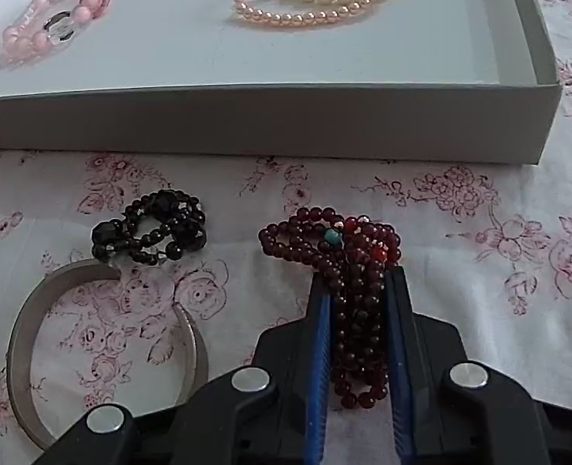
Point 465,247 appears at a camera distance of 132 mm.
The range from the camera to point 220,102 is 140 mm.
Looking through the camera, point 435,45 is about 180 mm away.
